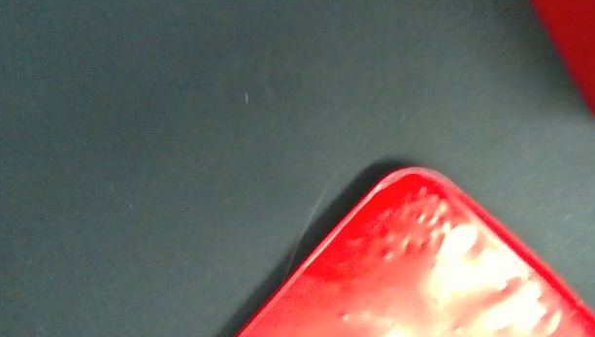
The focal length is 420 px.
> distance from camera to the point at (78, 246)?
223 mm
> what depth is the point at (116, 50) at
212 mm
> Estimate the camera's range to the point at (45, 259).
225 mm
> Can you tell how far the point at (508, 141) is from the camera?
204 mm
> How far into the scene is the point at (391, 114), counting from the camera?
206 mm
